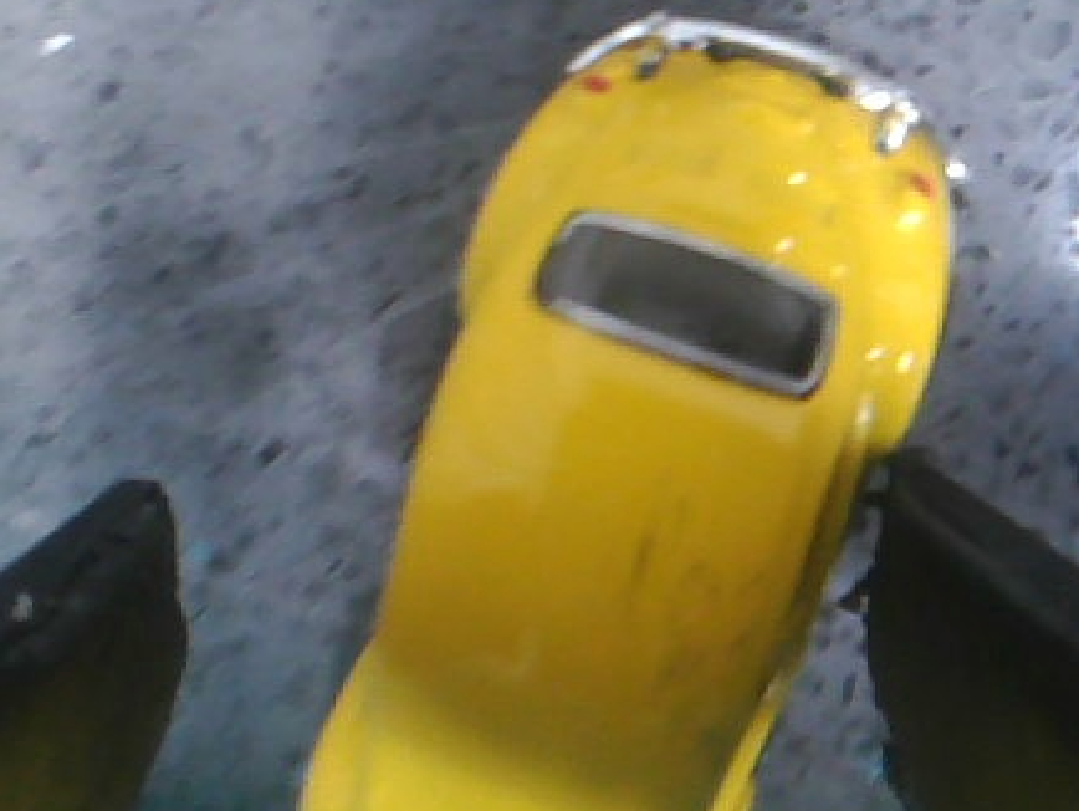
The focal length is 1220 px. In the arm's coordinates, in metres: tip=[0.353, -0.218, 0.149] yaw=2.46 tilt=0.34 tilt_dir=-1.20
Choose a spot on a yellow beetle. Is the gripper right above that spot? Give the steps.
Yellow beetle: pixel (707, 262)
Spot straight below the gripper: (509, 622)
Error right in the image ≈ 0.017 m
Error up in the image ≈ 0.037 m
Image right, in the arm's axes = (cos(yaw), sin(yaw)) = (cos(2.46), sin(2.46)) = (-0.777, 0.630)
Image up, in the arm's axes = (-sin(yaw), cos(yaw)) = (-0.630, -0.777)
Move = error right × image right + error up × image up = 0.017 × (-0.777, 0.630) + 0.037 × (-0.630, -0.777) = (-0.037, -0.018) m
Goal = tip + move = (0.353, -0.218) + (-0.037, -0.018) = (0.316, -0.236) m
Distance to move = √((-0.037)² + (-0.018)²) = 0.041 m
Lined up (within 0.02 m)? 0.041 ≥ 0.02, so no
